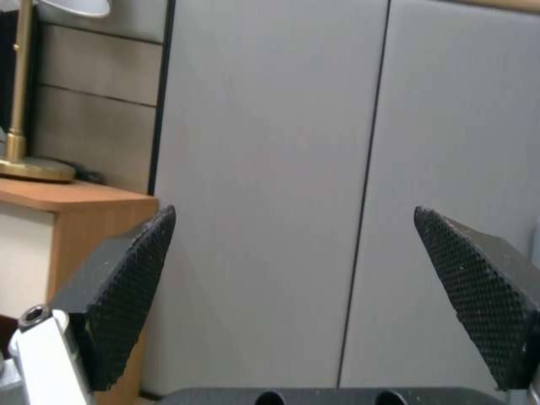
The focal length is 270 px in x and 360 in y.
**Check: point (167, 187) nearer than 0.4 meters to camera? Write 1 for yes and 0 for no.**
0

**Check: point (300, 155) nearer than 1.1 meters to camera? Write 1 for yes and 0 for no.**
1

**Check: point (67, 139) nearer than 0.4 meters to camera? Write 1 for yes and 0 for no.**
0

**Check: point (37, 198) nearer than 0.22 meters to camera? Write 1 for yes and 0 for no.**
0

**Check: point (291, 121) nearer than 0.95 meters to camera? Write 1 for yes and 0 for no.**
1

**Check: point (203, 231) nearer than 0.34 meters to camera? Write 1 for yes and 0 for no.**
0

